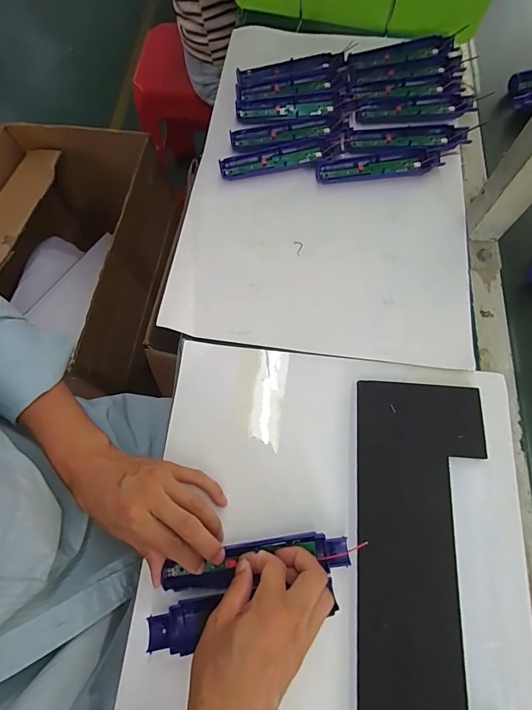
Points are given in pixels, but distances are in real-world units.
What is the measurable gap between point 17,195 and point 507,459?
110.0 cm

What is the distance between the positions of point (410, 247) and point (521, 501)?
1.035 feet

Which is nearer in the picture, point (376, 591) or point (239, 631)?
point (239, 631)

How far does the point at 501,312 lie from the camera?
451 millimetres

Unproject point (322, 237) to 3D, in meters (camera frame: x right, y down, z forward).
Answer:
(0.073, -0.154, 0.477)

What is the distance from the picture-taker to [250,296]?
445 millimetres

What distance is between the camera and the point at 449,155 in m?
0.508

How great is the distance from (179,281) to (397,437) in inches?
12.07

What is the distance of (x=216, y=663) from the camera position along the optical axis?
0.248 m

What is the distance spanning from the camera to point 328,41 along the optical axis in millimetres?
639

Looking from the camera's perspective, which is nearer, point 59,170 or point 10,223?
point 10,223

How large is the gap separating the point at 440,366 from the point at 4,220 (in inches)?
37.77

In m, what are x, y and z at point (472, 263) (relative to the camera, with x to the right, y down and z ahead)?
(0.266, -0.118, 0.470)

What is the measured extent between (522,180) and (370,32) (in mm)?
456

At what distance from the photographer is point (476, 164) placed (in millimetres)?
514

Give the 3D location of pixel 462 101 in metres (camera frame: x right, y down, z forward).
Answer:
(0.295, -0.380, 0.545)

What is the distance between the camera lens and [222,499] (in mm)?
367

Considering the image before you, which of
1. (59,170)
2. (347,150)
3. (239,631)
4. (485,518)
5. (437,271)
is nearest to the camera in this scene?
(239,631)

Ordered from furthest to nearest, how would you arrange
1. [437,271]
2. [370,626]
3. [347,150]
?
1. [370,626]
2. [347,150]
3. [437,271]

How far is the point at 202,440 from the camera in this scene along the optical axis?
41.1 centimetres

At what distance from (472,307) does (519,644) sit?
34.3 cm

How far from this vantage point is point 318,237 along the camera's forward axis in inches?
18.76

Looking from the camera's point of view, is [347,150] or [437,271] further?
[347,150]
